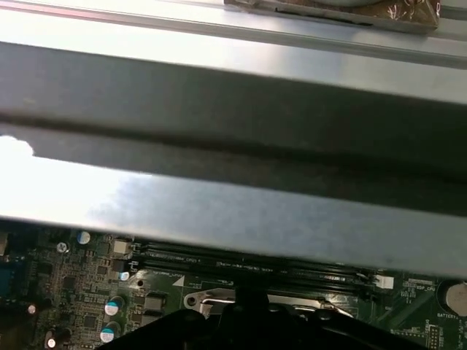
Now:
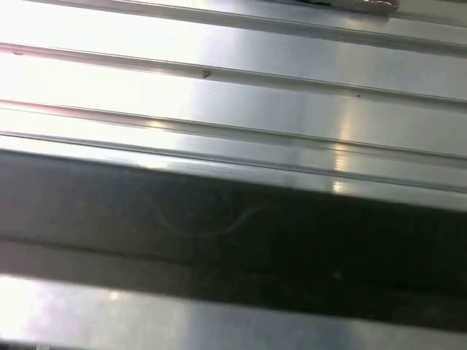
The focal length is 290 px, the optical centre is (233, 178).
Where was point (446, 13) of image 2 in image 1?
out of view
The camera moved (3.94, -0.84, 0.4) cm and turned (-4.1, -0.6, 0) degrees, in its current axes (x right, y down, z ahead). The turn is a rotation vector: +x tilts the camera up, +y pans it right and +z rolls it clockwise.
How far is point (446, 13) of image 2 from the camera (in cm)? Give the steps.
Same point in image 1: out of view, so can't triangulate
Depth ≈ 20.7 cm
